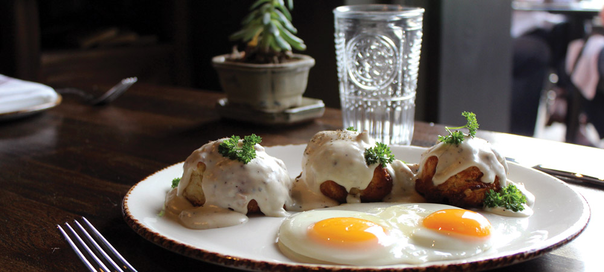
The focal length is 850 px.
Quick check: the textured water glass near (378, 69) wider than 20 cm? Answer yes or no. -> No.
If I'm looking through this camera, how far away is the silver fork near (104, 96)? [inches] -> Close to 38.3 in.
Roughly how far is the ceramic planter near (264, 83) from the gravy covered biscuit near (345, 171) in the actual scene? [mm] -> The distance is about 275 mm.
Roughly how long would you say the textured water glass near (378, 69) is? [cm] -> It comes to about 12.3 cm.
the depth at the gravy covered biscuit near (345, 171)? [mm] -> It's roughly 577 mm from the lens.
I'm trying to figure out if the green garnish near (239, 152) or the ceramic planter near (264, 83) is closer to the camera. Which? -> Looks like the green garnish.
